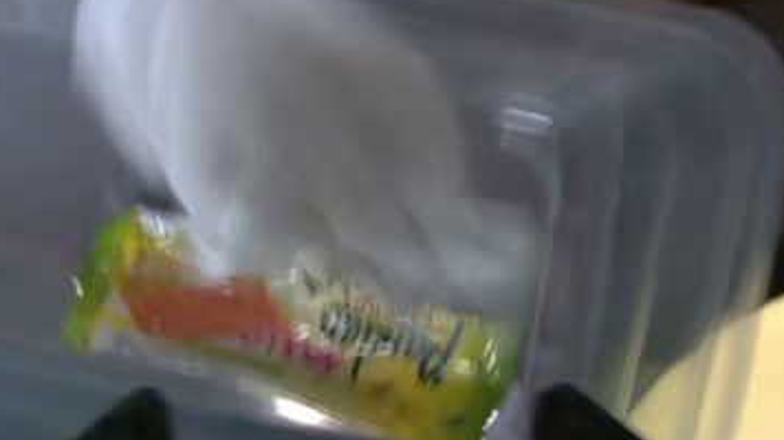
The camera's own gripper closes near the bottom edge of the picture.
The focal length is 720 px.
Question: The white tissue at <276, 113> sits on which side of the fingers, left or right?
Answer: left

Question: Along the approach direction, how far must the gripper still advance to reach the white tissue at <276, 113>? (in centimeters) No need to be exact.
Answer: 14

